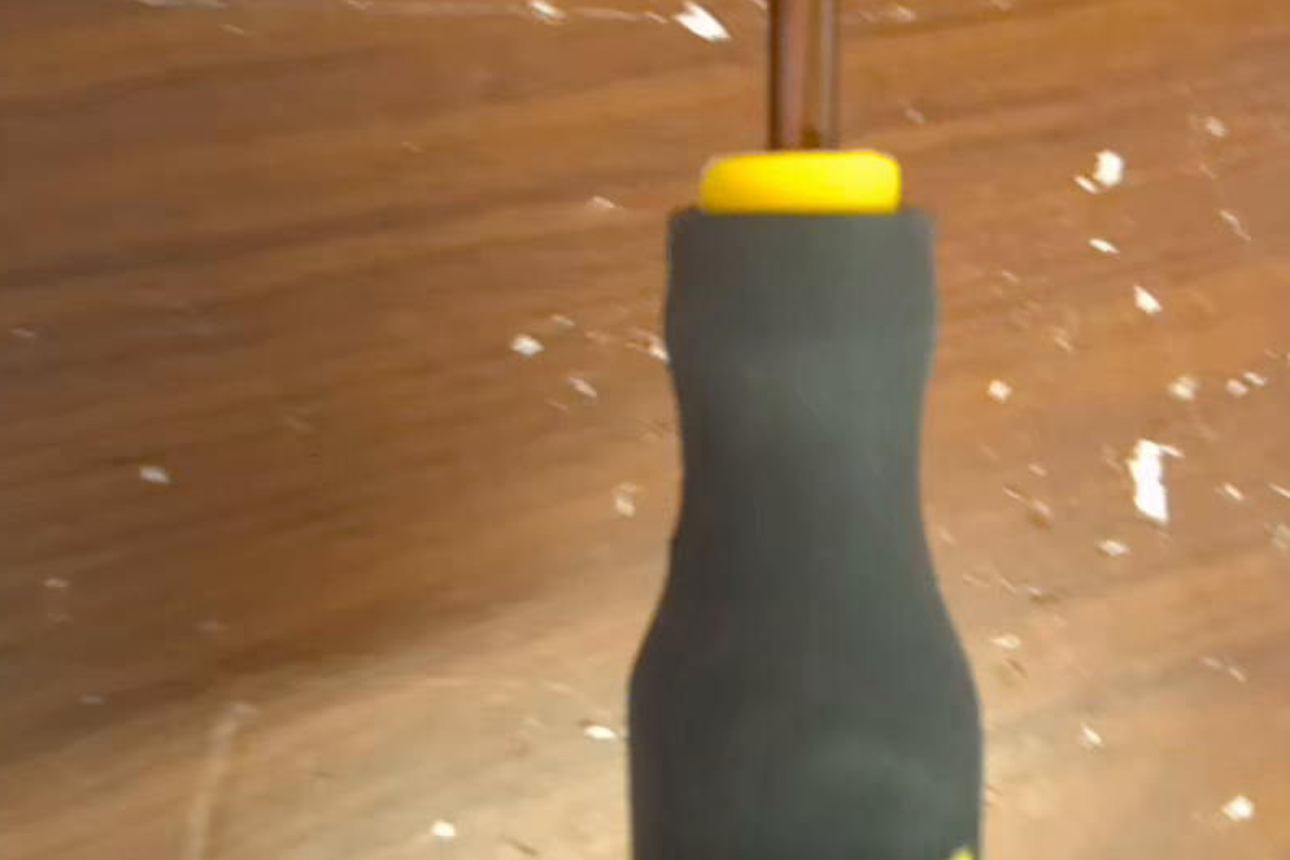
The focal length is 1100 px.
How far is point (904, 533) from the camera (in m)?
0.065
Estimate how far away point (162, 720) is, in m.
0.148
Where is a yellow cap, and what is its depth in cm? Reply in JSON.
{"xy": [852, 187], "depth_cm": 6.6}
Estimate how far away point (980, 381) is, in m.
0.196
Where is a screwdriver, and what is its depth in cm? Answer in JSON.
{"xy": [798, 685], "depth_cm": 6.1}
